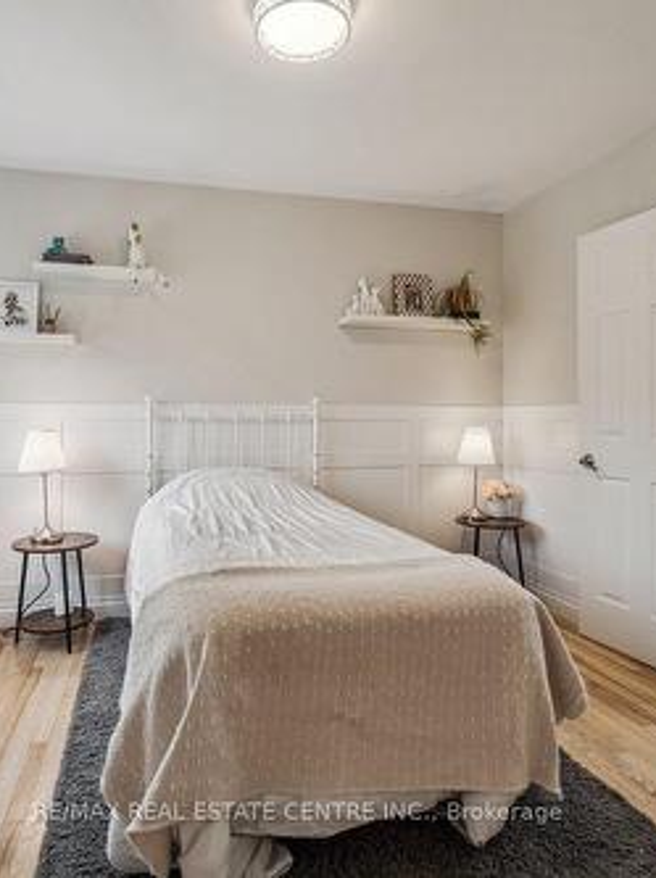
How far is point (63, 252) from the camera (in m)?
3.289
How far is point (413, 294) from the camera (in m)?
3.883
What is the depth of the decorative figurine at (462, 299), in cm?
391.6
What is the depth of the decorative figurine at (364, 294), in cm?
374.6
